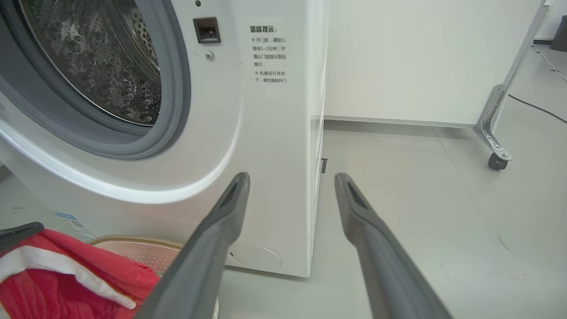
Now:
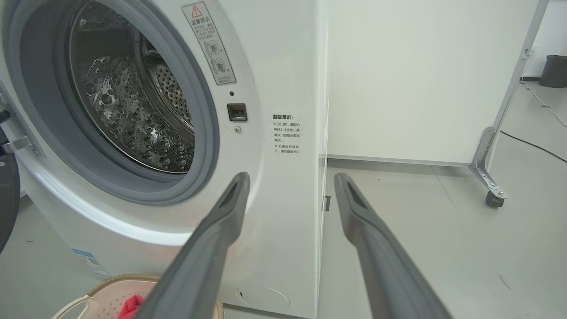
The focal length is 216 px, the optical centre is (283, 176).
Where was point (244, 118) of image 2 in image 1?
[217, 40]
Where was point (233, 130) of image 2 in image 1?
[204, 56]
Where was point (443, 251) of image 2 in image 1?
[441, 213]
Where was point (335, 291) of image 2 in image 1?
[328, 252]
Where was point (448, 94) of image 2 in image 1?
[458, 45]
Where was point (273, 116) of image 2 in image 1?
[250, 28]
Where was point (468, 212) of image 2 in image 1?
[469, 174]
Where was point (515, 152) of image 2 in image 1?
[521, 115]
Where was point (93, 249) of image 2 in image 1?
[73, 211]
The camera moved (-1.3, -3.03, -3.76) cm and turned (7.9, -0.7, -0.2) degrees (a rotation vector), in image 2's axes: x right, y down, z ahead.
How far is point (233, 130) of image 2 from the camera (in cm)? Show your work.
Same point in image 1: (204, 56)
Lens distortion: small
Corrected for the turn = (204, 56) rotated by (-7.9, 0.7, 0.2) degrees = (212, 93)
Parallax in y = 93 - 130 = -37 px
Pixels from centre = 93 - 176 = -83 px
Depth = (focal length * move down - pixels from centre * move ahead) / parallax = (216 * (-3.03) - (-83) * (-3.76)) / (-37) = (-654.48 - 312.08) / (-37) = -966.56 / (-37) = 26.1 cm
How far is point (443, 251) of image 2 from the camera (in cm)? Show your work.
Same point in image 1: (441, 213)
Lens distortion: small
Corrected for the turn = (441, 213) rotated by (-7.9, 0.7, 0.2) degrees = (450, 246)
Parallax in x = 450 - 443 = 7 px, too small to triangulate
Depth by eye: about 57.6 cm
